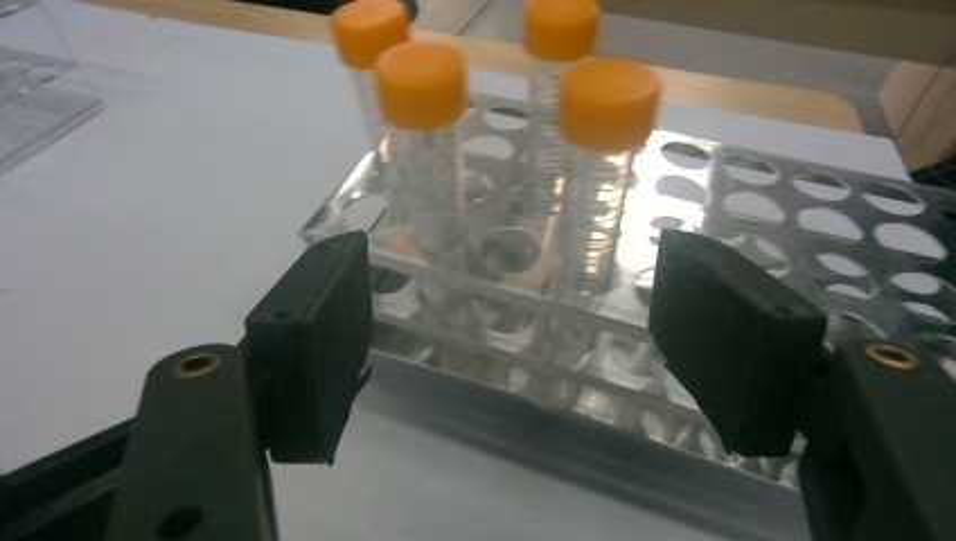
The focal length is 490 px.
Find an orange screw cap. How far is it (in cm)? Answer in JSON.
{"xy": [420, 68], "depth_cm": 10.5}
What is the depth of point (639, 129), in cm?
10.0
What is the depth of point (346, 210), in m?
0.16
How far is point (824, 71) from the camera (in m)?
1.89
